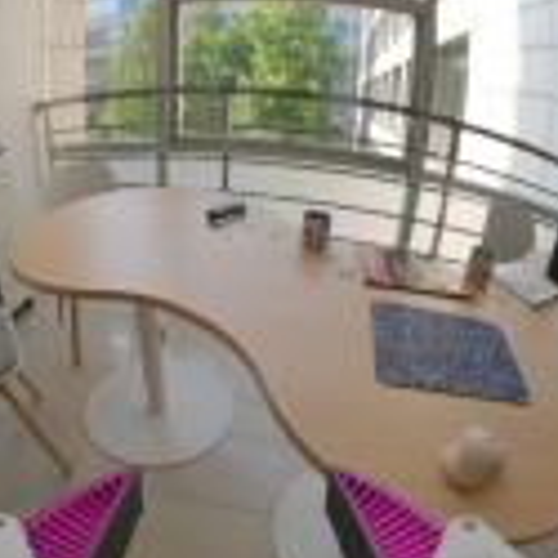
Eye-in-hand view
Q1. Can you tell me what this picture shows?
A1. A curved, light wood table with a few small objects on it stands by a railing and large windows, with a gripper's pink ridged fingers at the bottom edge.

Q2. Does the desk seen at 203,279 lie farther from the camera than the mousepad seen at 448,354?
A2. Yes

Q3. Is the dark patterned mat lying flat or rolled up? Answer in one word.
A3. Flat

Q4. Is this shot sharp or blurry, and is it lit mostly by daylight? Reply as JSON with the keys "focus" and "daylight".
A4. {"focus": "blurry", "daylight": true}

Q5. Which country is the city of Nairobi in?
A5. Kenya

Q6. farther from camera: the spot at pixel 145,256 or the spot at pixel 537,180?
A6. The spot at pixel 537,180

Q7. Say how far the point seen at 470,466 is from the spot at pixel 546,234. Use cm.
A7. 258.1 cm

